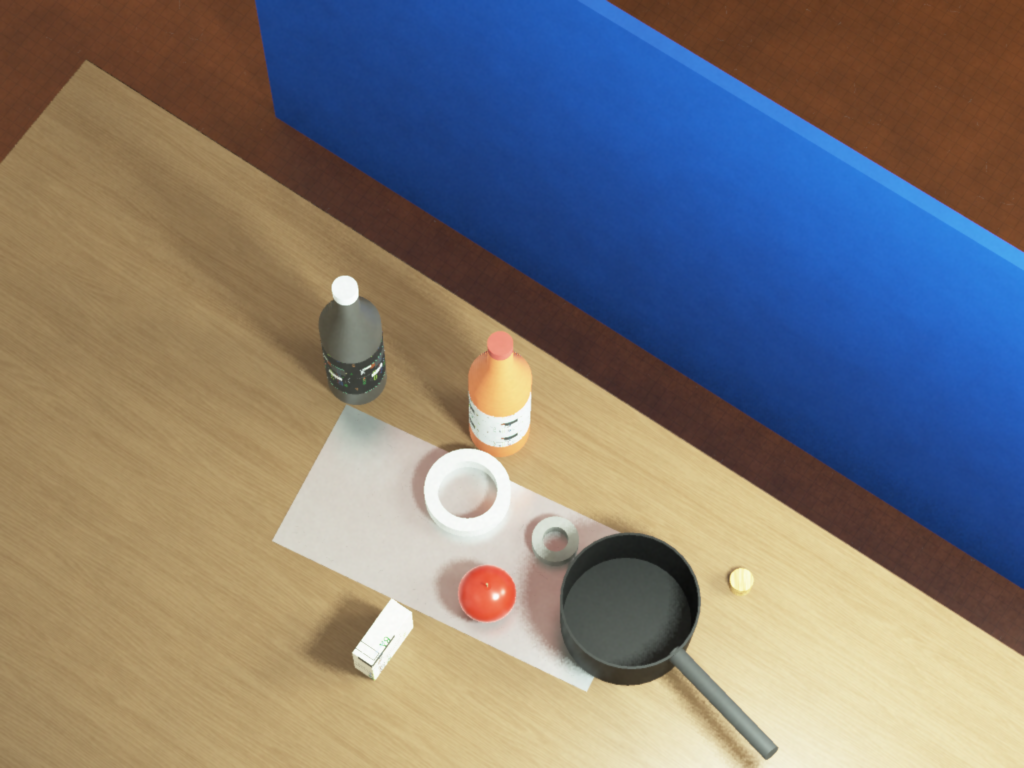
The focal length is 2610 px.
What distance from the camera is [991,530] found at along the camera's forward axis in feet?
12.855

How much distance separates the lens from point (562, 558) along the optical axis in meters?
3.234

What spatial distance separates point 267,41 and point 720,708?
1.470 m

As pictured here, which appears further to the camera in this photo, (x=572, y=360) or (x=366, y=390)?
(x=572, y=360)

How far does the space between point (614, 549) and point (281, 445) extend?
44.6cm

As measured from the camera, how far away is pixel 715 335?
12.918 ft

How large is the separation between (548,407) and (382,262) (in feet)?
0.962

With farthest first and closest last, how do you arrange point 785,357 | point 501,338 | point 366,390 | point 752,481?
point 752,481 → point 785,357 → point 366,390 → point 501,338

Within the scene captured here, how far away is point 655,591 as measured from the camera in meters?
3.236

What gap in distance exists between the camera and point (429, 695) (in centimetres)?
319.3

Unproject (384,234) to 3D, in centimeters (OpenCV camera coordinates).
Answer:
(-20.7, -24.3, 423.9)

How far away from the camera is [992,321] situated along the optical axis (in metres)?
3.325

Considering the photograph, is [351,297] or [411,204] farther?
[411,204]

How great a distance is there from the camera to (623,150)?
3.577 metres

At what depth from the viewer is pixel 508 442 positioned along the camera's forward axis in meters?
3.252

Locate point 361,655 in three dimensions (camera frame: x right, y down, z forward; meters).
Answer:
(-0.181, 0.326, 3.134)

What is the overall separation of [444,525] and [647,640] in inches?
11.38

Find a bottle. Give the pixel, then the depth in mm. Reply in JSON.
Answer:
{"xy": [352, 345], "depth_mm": 3139}
